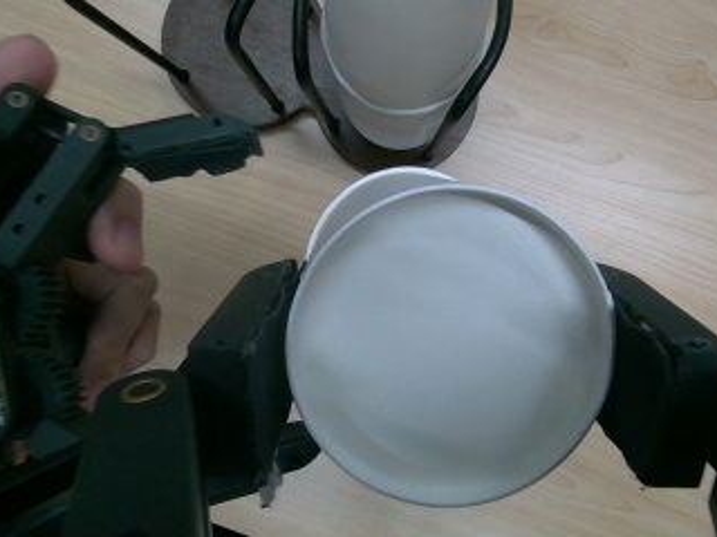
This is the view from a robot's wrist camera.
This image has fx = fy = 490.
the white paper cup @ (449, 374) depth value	8 cm
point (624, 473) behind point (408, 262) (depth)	26 cm
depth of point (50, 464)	14 cm
